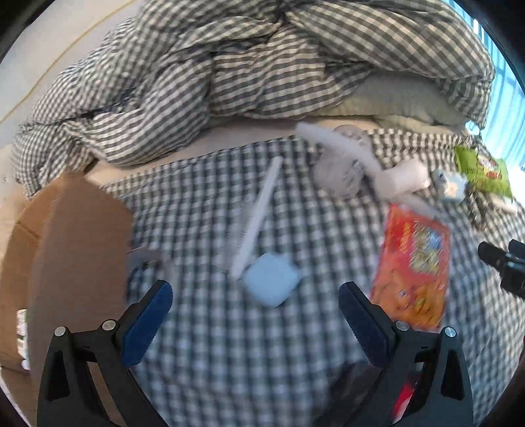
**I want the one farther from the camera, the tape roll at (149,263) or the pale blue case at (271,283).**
the tape roll

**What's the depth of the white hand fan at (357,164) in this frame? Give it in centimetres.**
19.9 centimetres

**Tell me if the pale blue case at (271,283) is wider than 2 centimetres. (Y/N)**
Y

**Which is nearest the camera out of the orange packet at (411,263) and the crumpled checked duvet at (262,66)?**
the orange packet

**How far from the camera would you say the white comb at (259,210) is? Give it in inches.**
9.5 inches

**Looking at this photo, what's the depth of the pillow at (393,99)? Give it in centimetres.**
23.1 centimetres

